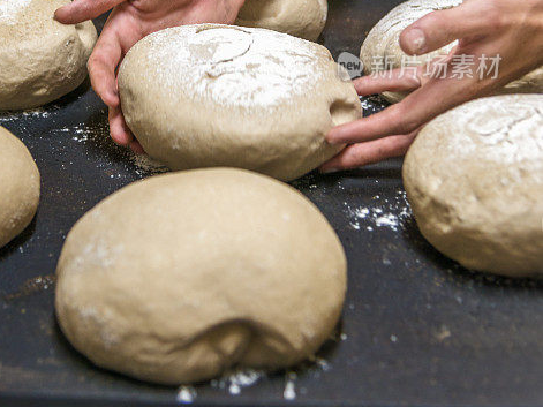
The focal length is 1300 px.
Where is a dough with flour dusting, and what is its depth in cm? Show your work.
Pixel: (201, 277)
Edges: (58, 288), (344, 265)
Size in the image = √((344 − 58)² + (288 − 265)²) = 287 px
Actual size ≈ 20.0 cm
Distance = focal length × actual size / size in the image = 1300 × 20.0 / 287 = 90.6 cm
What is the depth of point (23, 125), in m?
1.23
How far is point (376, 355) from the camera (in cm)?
91.5
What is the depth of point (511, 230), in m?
0.97
